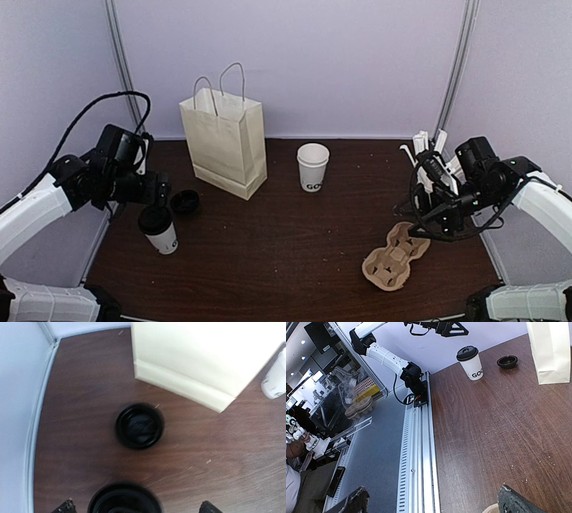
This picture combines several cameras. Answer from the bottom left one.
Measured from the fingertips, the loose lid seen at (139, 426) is 23.0 centimetres away.
